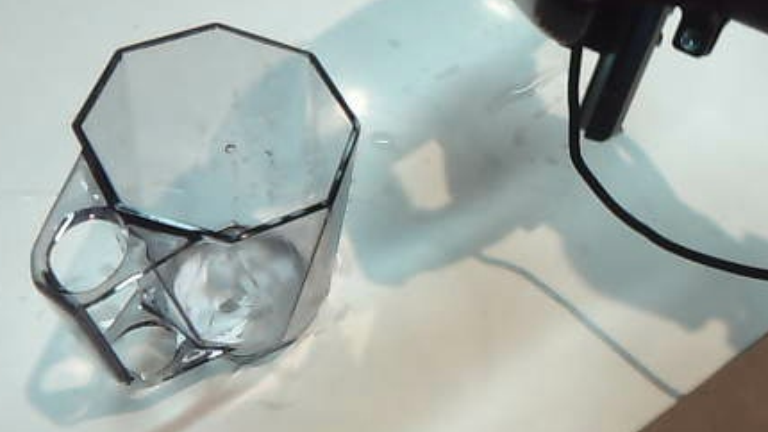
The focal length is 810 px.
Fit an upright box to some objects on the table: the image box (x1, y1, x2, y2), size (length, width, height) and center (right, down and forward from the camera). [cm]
1. clear plastic cup: [32, 23, 359, 384]; [10.0, 8.2, 10.1]; [-6.4, 0.2, 29.6] cm

